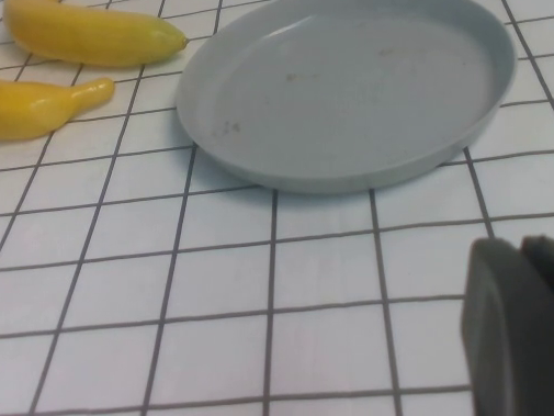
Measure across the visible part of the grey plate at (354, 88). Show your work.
Actual size ≈ 18.4 cm
Edges: (176, 111), (514, 66)
Size in the image = √((514 − 176)² + (111 − 66)²) = 341 px
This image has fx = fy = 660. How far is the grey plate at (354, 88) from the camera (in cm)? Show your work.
Depth = focal length × actual size ÷ size in the image = 660 × 18.4 ÷ 341 = 35.6 cm
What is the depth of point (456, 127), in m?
0.34
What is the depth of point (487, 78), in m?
0.36
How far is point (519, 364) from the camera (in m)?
0.08
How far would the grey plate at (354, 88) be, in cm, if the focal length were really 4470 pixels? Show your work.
Depth = focal length × actual size ÷ size in the image = 4470 × 18.4 ÷ 341 = 241.2 cm
